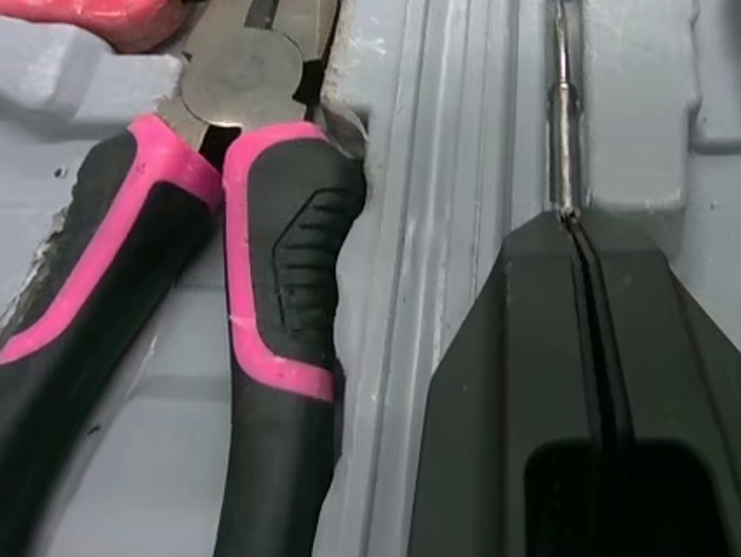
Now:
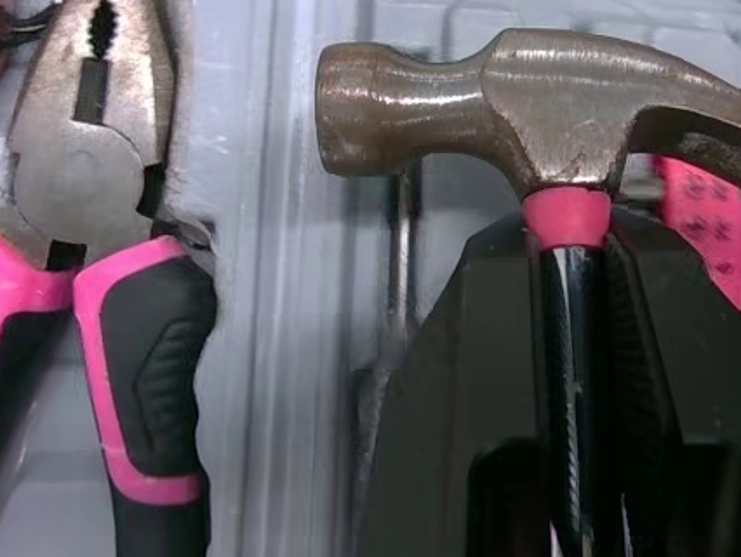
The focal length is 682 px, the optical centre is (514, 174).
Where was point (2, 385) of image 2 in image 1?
[134, 265]
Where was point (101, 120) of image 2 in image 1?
[269, 26]
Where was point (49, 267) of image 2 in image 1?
[202, 151]
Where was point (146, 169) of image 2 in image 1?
[306, 64]
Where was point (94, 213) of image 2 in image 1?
[253, 99]
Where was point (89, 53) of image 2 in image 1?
out of view
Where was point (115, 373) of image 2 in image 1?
[256, 233]
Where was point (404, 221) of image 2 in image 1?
[568, 114]
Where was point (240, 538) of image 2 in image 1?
[377, 458]
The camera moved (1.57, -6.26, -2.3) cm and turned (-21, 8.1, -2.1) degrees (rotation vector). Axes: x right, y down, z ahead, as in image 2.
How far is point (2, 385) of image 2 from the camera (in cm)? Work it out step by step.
Match in image 1: (134, 265)
Lens distortion: small
Without the rotation = (134, 265) rotated by (21, -8.1, 2.1) degrees = (-15, -10)
Parallax in y = -10 − 385 = -395 px
Pixels from centre = -10 − 174 = -184 px
Depth = (focal length × move down − pixels from centre × move ahead) ÷ parallax = (682 × (-6.26) − (-184) × (-2.3)) ÷ (-395) = (-4269.32 − 423.2) ÷ (-395) = -4692.52 ÷ (-395) = 11.9 cm
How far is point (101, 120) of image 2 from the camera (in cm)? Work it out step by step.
Match in image 1: (269, 26)
Lens distortion: small
Without the rotation = (269, 26) rotated by (21, -8.1, 2.1) degrees = (108, -311)
Parallax in y = -311 − 120 = -431 px
Pixels from centre = -311 − 174 = -485 px
Depth = (focal length × move down − pixels from centre × move ahead) ÷ parallax = (682 × (-6.26) − (-485) × (-2.3)) ÷ (-431) = (-4269.32 − 1115.5) ÷ (-431) = -5384.82 ÷ (-431) = 12.5 cm
